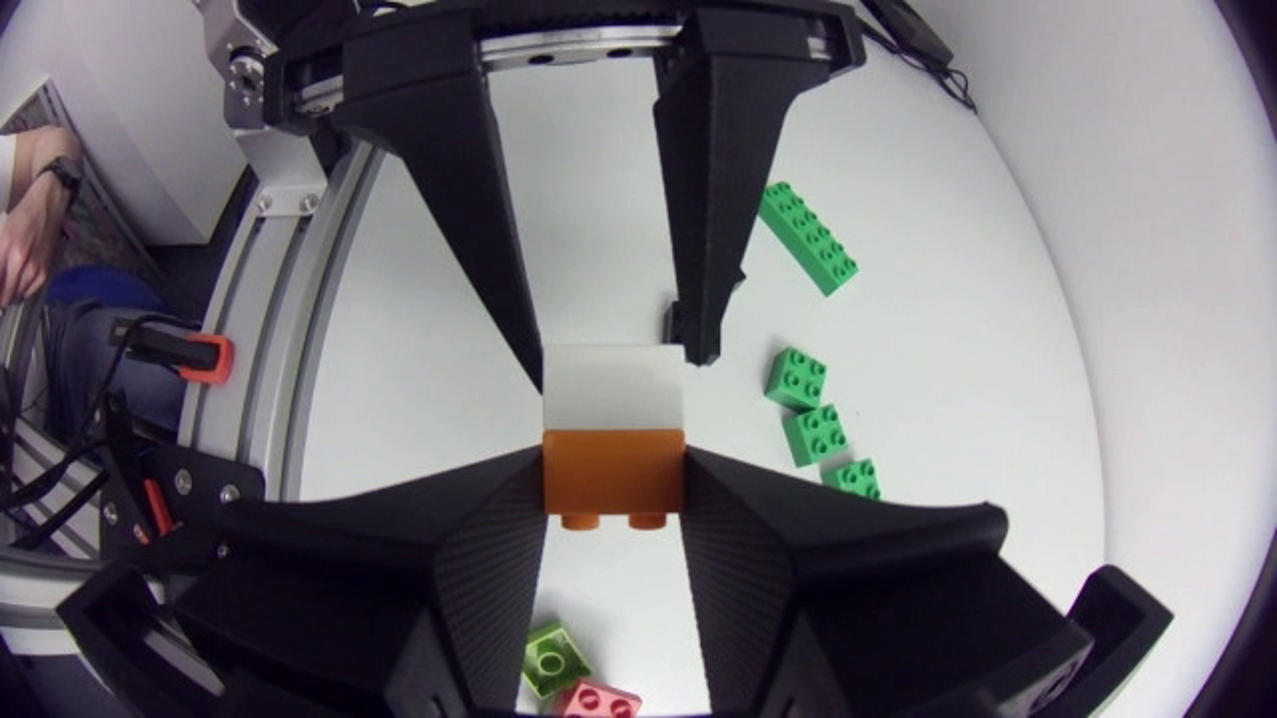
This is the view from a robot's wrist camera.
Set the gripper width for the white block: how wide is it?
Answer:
1.8 cm
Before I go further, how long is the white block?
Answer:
3.0 cm
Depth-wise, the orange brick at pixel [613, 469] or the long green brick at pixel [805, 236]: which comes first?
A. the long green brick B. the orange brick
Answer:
B. the orange brick
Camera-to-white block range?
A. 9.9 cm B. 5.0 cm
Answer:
A. 9.9 cm
